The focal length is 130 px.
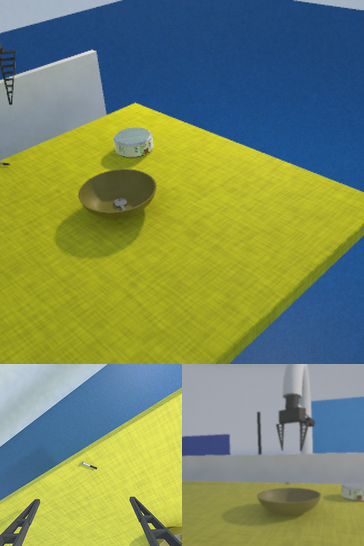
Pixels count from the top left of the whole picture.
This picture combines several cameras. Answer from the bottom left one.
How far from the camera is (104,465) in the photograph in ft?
0.870

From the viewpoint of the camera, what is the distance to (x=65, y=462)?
27.6cm

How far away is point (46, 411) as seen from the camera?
1.023 m

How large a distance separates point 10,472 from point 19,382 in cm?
128.4

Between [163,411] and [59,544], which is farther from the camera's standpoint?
[59,544]

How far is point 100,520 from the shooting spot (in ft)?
1.100

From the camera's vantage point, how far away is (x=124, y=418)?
106.6 centimetres

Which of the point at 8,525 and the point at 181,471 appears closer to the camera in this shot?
the point at 181,471

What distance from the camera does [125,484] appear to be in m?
0.287

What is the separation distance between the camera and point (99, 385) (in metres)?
0.958

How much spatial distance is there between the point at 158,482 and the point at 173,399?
0.169 meters

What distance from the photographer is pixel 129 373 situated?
933 millimetres

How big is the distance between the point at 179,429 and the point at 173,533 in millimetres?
248

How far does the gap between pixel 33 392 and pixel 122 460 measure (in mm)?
275

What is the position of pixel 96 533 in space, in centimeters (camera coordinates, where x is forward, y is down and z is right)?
(35.8, 22.0, 1.5)

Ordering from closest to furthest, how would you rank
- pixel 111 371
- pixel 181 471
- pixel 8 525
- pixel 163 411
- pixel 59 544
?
pixel 163 411 → pixel 181 471 → pixel 8 525 → pixel 59 544 → pixel 111 371

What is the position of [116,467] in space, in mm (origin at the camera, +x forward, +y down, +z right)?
(268, 26, 52)
